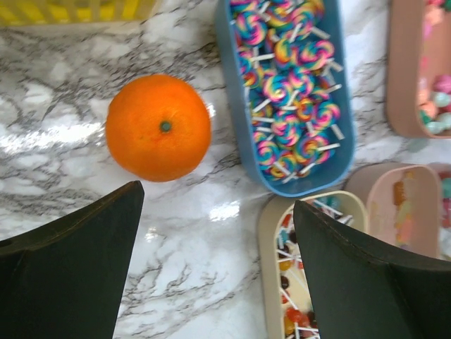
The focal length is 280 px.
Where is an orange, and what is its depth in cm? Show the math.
Position in the image: (158, 135)
Edges: (158, 75), (158, 181)
Span in the image = 181 - 75 = 106 px
Physical span ≈ 7.1 cm
Depth = focal length * physical span / span in the image = 280 * 7.1 / 106 = 18.8 cm
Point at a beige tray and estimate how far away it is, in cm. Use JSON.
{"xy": [271, 218], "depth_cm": 25.1}
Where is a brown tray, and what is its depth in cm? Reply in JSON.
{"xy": [406, 49], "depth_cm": 27.7}
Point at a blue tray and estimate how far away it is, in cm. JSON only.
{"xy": [329, 172], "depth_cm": 26.3}
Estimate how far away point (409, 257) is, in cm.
7.3
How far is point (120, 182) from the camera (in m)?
0.234
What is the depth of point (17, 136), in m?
0.207
